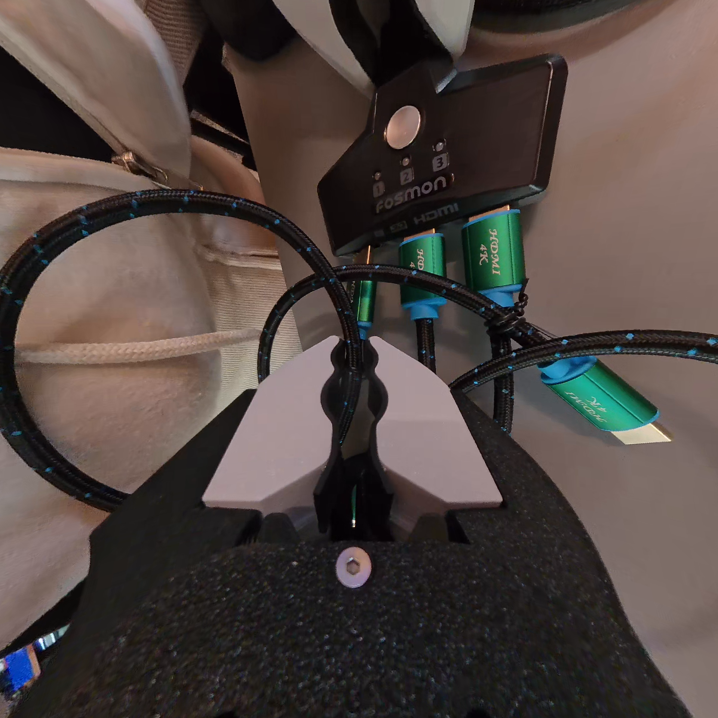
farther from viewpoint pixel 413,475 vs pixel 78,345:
pixel 78,345
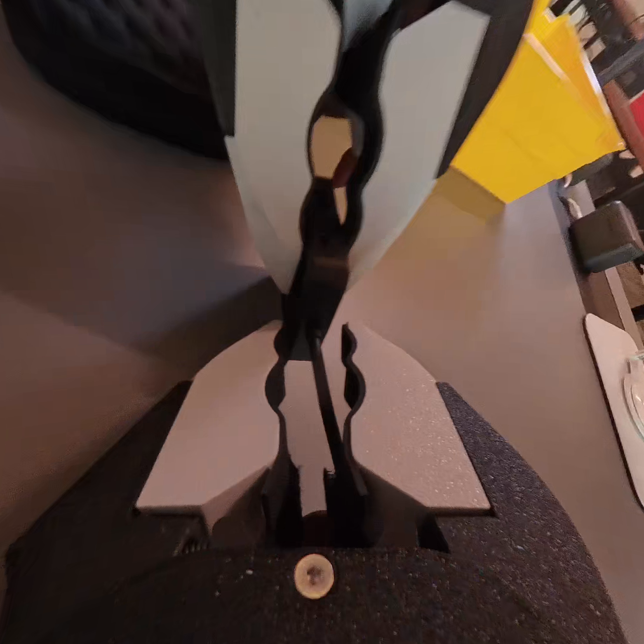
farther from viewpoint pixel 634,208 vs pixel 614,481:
pixel 634,208
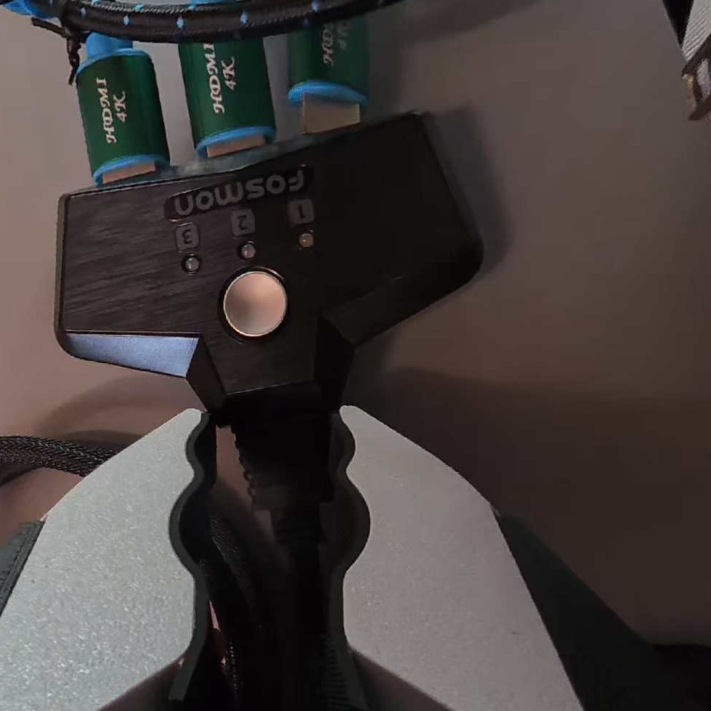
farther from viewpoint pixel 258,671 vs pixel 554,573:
pixel 258,671
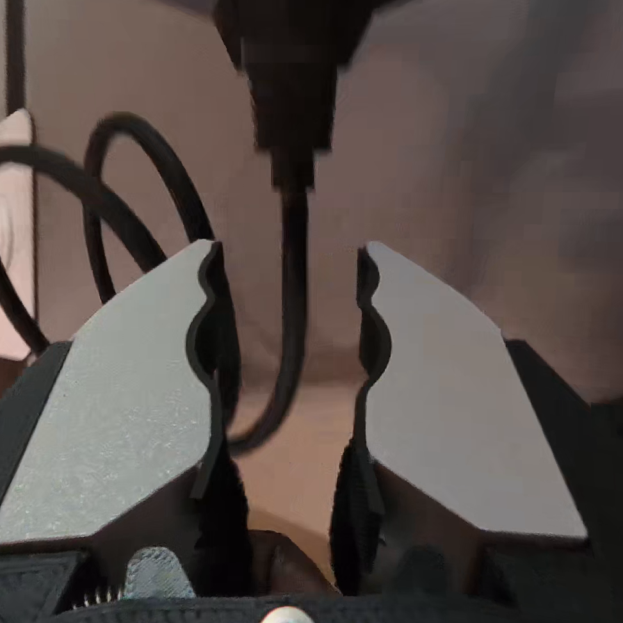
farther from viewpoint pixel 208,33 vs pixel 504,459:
pixel 208,33
